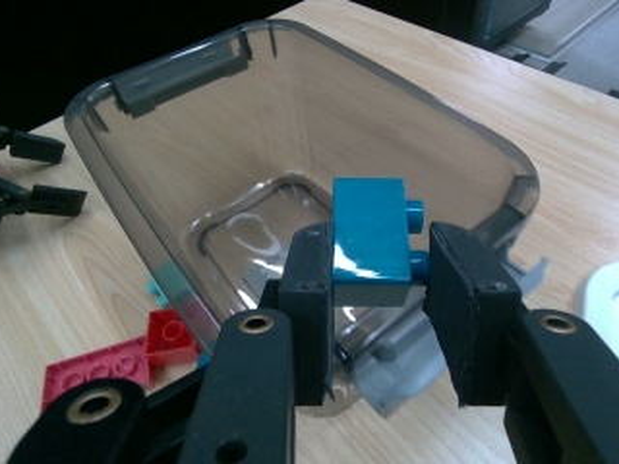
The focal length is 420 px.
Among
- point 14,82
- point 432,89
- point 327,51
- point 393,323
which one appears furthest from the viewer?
point 14,82

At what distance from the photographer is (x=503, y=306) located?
70 millimetres

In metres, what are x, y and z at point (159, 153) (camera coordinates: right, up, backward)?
(-0.107, 0.056, -0.312)

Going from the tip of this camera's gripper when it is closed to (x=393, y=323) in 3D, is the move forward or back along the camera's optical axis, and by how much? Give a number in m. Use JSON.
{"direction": "forward", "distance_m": 0.042}

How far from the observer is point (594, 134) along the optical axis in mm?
371

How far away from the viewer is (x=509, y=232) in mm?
165

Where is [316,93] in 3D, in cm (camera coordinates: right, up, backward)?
(0.6, 10.2, -31.1)

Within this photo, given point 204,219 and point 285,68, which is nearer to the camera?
point 285,68

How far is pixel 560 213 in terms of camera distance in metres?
0.320

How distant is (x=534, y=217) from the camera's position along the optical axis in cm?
32.1

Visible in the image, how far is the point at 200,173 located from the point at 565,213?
0.294m

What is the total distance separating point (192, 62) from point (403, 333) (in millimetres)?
234

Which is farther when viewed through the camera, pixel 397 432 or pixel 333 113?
pixel 333 113

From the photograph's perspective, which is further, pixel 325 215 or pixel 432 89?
pixel 432 89

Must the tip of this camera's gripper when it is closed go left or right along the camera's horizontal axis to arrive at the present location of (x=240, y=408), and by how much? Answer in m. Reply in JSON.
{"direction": "left", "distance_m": 0.027}

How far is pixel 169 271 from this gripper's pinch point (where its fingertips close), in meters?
0.095

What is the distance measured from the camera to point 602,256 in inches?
11.46

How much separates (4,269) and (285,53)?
27.8 cm

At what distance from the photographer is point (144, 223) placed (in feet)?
0.619

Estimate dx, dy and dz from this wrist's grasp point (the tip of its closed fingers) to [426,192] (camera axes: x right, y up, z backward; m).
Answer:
(0.056, 0.032, -0.152)

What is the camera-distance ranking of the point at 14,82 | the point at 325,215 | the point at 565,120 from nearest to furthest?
the point at 325,215 → the point at 565,120 → the point at 14,82

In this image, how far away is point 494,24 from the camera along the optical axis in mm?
1475

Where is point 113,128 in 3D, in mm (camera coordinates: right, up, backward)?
(-124, 66, -278)

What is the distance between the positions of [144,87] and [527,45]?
178.2 centimetres

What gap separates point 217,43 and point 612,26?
204.7 cm

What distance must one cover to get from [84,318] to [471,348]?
311 millimetres

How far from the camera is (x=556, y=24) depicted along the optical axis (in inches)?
67.04
